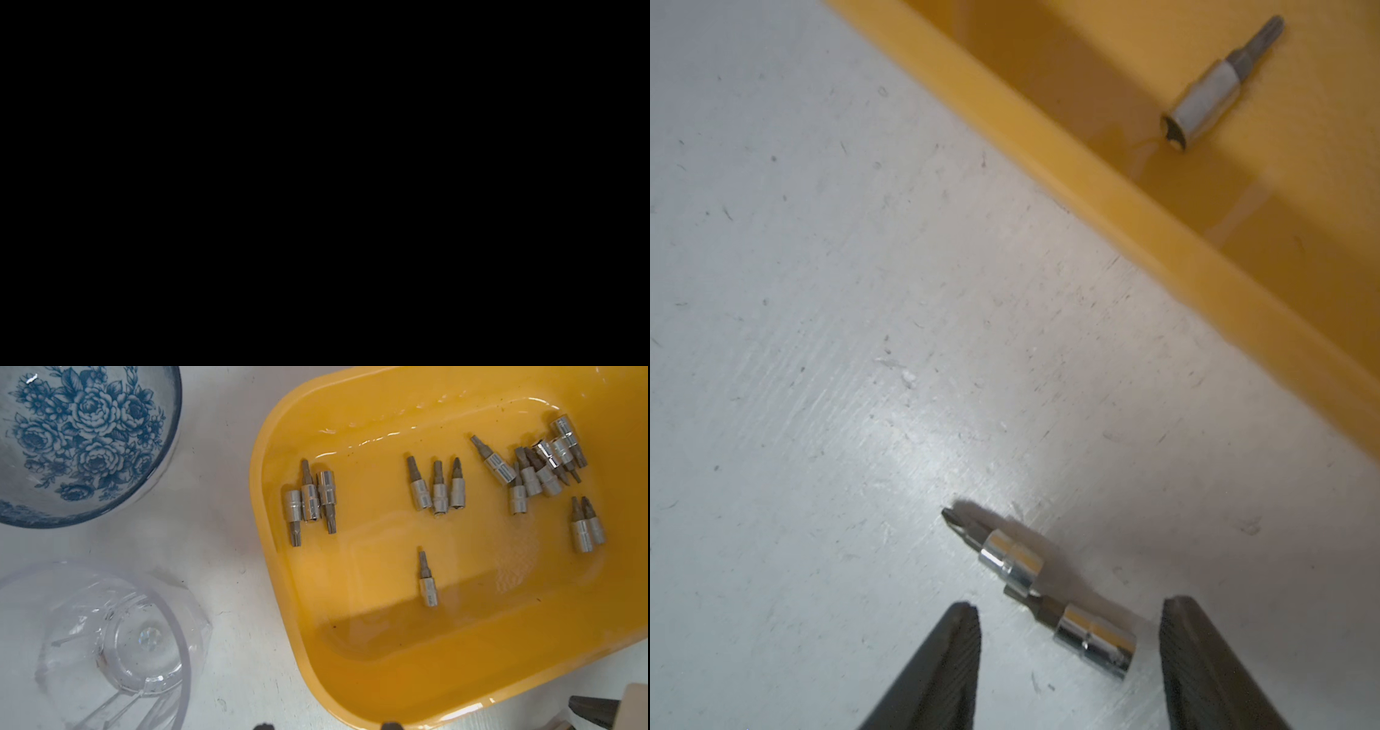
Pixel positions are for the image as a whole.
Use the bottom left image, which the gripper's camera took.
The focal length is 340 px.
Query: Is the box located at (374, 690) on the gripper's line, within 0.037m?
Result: No
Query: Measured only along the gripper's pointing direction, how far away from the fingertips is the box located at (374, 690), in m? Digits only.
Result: 0.07
